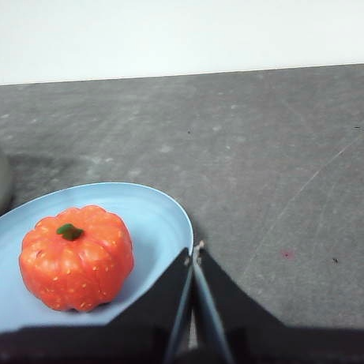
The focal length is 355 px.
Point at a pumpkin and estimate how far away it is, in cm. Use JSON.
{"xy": [77, 256], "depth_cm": 24.1}
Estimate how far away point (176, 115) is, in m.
0.572
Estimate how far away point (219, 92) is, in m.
0.639
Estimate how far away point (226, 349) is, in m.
0.073
